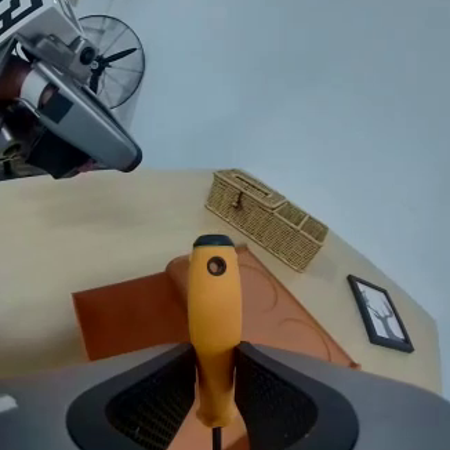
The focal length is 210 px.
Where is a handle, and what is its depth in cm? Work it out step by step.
Position in the image: (213, 309)
Endpoints: (189, 332), (240, 332)
Size in the image = 240 - 189 = 51 px
Actual size ≈ 2.7 cm
Depth = focal length * actual size / size in the image = 210 * 2.7 / 51 = 11.1 cm
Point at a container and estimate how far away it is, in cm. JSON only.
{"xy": [283, 318], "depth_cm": 24.7}
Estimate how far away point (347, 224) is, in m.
0.684
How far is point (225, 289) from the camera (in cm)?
10.6
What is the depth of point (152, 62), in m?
1.270
